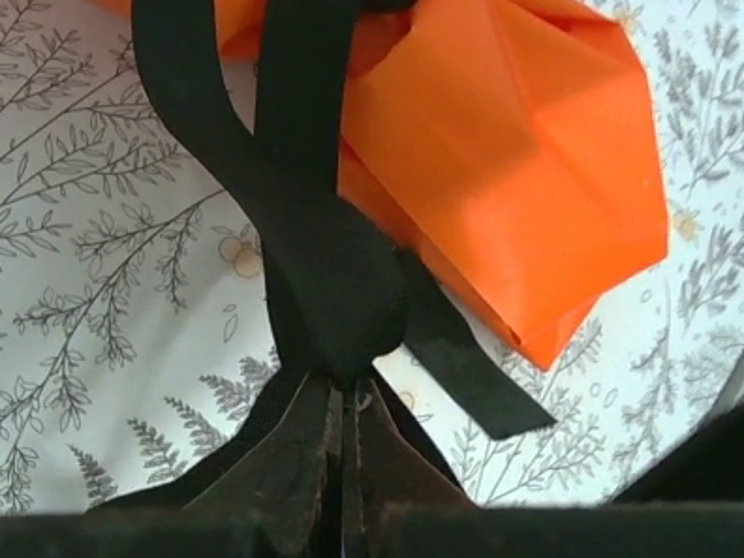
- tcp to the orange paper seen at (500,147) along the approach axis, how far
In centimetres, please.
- 9.8 centimetres
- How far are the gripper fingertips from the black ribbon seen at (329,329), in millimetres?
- 15 millimetres
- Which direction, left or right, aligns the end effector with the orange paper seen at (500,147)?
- right
